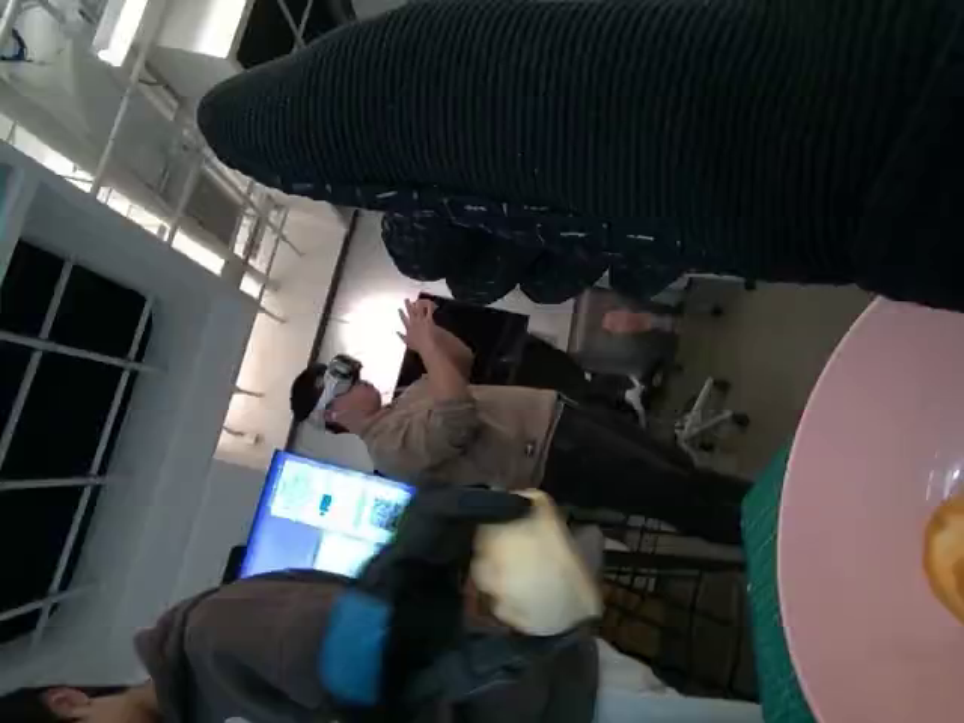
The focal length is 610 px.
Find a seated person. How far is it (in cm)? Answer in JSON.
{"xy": [451, 430], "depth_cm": 126.4}
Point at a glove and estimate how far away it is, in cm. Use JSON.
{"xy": [633, 134], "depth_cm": 6.9}
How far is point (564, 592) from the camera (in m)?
0.260
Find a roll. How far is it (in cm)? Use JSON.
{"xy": [521, 582], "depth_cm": 26.4}
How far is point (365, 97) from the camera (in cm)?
7.8
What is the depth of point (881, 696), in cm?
22.1
